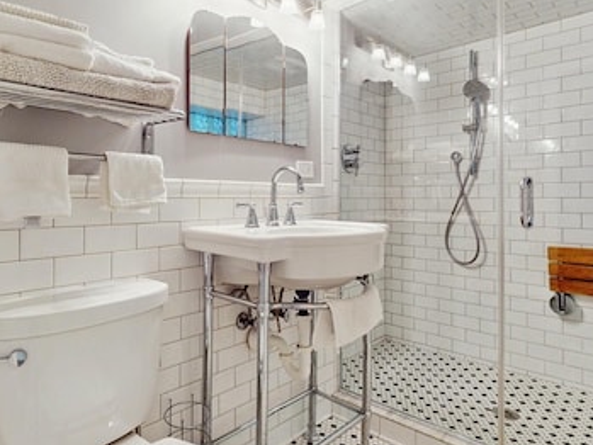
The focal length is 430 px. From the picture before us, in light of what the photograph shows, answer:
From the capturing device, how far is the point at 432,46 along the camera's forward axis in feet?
7.56

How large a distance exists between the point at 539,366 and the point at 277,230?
175cm

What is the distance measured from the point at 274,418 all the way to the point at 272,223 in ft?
2.74

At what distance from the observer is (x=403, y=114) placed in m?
2.42

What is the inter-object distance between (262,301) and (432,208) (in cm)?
143

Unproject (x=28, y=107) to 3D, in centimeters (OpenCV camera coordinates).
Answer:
(-73, -31, 109)

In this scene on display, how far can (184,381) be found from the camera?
1.50 m

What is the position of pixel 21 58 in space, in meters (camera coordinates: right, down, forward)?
(-0.62, -0.37, 0.89)

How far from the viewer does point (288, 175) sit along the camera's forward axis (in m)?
1.94

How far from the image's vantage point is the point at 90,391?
40.3 inches

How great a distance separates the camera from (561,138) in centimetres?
233

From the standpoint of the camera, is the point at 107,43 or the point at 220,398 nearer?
the point at 107,43

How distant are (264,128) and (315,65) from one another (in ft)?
1.66

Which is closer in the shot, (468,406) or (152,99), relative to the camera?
(152,99)

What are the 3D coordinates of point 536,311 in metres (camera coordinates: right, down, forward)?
(1.25, 0.46, 2.43)

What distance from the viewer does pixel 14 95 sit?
96 centimetres

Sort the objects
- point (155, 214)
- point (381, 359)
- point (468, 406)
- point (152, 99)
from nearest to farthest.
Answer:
point (152, 99) → point (155, 214) → point (468, 406) → point (381, 359)

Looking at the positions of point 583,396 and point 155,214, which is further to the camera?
point 583,396

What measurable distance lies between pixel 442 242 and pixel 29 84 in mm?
2091

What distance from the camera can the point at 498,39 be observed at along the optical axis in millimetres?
2000

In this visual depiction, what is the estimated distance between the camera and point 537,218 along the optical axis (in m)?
2.39

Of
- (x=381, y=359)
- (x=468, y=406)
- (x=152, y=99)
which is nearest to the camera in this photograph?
(x=152, y=99)

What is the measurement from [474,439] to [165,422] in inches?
48.2
